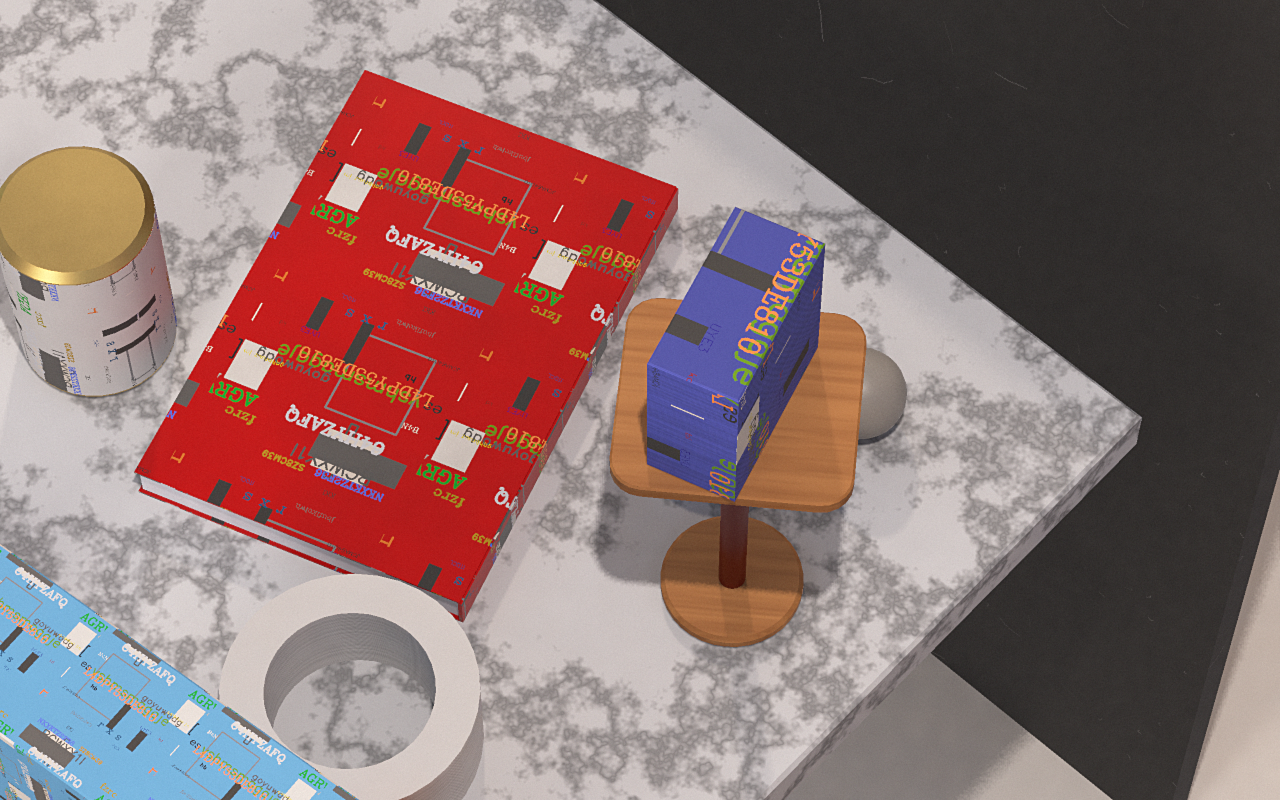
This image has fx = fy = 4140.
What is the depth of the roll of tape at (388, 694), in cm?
183.5
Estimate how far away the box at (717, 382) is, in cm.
178.1
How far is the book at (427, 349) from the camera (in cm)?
202.3
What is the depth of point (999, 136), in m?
2.121
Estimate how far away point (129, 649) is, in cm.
156.8
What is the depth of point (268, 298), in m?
1.952
